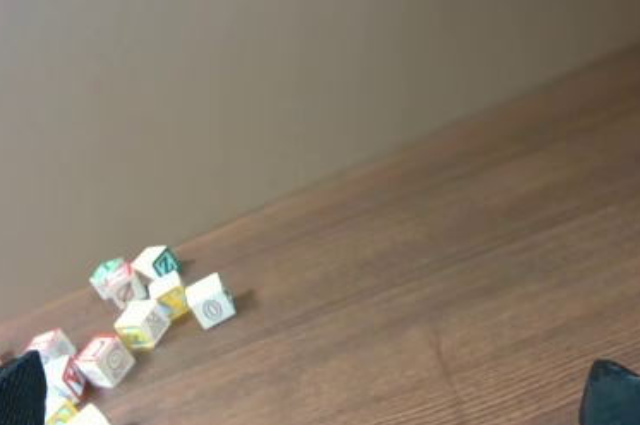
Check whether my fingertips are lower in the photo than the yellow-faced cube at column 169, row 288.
Yes.

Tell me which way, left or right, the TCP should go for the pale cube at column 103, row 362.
Left.

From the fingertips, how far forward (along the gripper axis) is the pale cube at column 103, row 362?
About 10.7 in.

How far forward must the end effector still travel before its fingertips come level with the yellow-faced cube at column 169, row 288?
About 13.3 in.

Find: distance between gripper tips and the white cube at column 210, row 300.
About 15.1 in.

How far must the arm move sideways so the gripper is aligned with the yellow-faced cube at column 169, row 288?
Left 5.2 in.

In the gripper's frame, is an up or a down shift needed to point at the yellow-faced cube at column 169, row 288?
Down.

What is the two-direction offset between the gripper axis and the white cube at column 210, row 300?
Left 3.5 in; down 8.3 in.

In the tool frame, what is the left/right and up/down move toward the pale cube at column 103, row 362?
Left 6.7 in; down 9.7 in.

